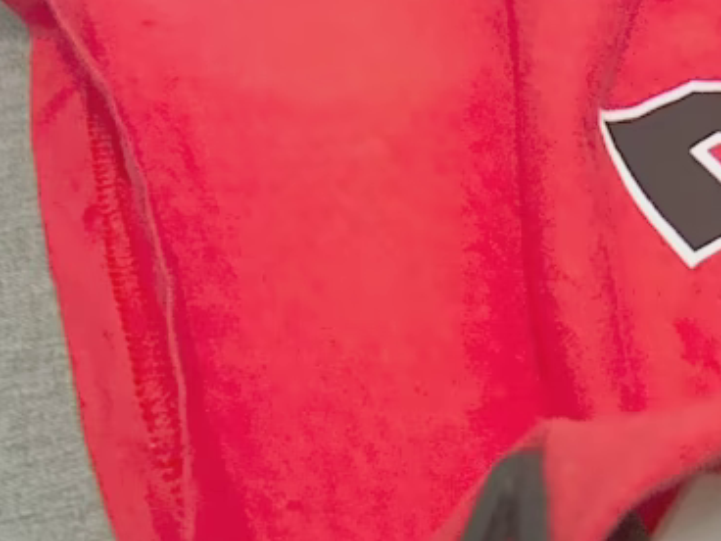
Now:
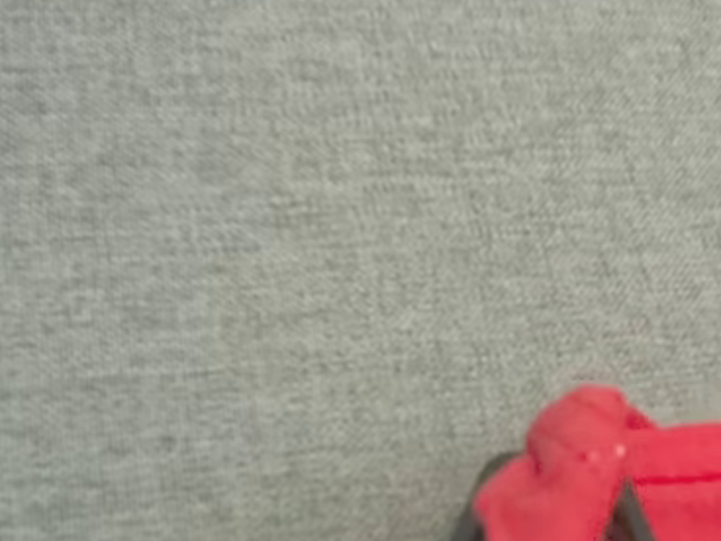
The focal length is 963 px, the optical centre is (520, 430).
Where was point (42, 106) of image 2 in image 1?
out of view
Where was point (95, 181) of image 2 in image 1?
out of view
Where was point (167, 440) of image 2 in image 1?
out of view
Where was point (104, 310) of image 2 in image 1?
out of view
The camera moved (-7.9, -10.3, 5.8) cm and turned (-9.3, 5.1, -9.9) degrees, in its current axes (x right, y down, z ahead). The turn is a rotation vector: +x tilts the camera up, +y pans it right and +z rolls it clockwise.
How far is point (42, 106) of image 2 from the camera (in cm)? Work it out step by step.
Match in image 1: out of view, so can't triangulate
Depth ≈ 11.9 cm
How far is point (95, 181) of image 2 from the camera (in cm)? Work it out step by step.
Match in image 1: out of view, so can't triangulate
Depth ≈ 11.7 cm
